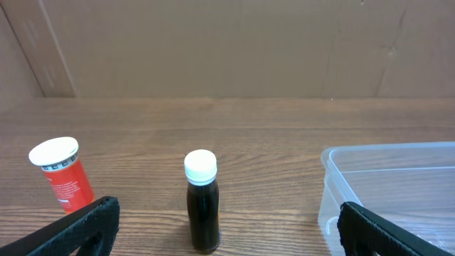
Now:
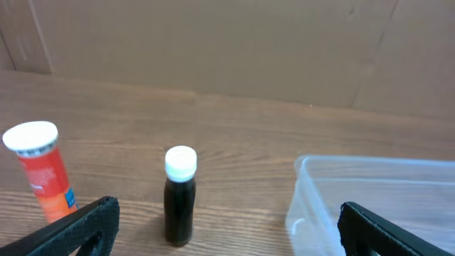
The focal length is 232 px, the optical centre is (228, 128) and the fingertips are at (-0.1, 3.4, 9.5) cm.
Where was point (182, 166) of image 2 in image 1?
[202, 169]
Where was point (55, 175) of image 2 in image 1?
[79, 187]
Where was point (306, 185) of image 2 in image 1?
[337, 179]
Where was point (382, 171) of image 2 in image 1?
[420, 157]
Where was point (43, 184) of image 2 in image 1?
[68, 197]
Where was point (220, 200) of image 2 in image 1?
[246, 203]
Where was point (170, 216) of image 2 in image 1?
[195, 222]
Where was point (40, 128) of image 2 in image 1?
[62, 143]
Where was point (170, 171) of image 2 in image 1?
[190, 174]
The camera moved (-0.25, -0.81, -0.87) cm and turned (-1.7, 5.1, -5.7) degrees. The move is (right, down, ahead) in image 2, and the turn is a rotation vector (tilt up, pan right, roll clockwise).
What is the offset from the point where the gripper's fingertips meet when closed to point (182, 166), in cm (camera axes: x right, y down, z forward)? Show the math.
Same point in image 1: (202, 169)
Lens distortion: small
Corrected for the turn = (202, 169) rotated by (1.7, -5.1, 5.7) degrees = (177, 159)
Parallax in y = 159 - 166 = -7 px, too small to triangulate
Depth ≈ 21.1 cm
Right of the camera = (x - centre x) × depth / focal length = (182 - 228) × 21.1 / 232 = -4.2 cm
Down from the camera = (y - centre y) × depth / focal length = (166 - 128) × 21.1 / 232 = 3.5 cm
Offset = (right, down, depth) - fingertips = (-4.2, 3.5, 21.1) - (-0.1, 3.4, 9.5) = (-4.1, 0.1, 11.6) cm
Between the fingers? no
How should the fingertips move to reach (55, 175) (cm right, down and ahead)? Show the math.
Same point in image 1: (79, 187)
Lens distortion: small
Corrected for the turn = (79, 187) rotated by (1.7, -5.1, 5.7) degrees = (44, 166)
Parallax in x = 44 - 55 = -11 px
Pixels from centre = 44 - 228 = -184 px
Depth = (focal length × move right - pixels from centre × move ahead) / parallax = (232 × (-0.25) - (-184) × (-0.87)) / (-11) = (-58 - 160.08) / (-11) = -218.08 / (-11) = 19.8 cm
Right of the camera ≈ -15.0 cm
Down from the camera ≈ 4.0 cm
Offset = (right, down, depth) - fingertips = (-15.0, 4.0, 19.8) - (-0.1, 3.4, 9.5) = (-14.9, 0.6, 10.3) cm
Between the fingers? no
